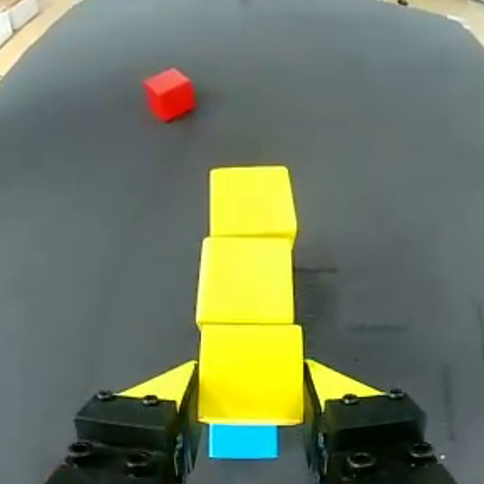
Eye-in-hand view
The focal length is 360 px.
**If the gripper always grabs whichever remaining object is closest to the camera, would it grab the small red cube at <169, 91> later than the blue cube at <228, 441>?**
Yes.

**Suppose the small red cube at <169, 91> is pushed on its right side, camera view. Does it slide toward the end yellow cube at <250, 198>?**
No.

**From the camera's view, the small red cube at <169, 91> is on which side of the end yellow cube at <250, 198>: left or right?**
Left.

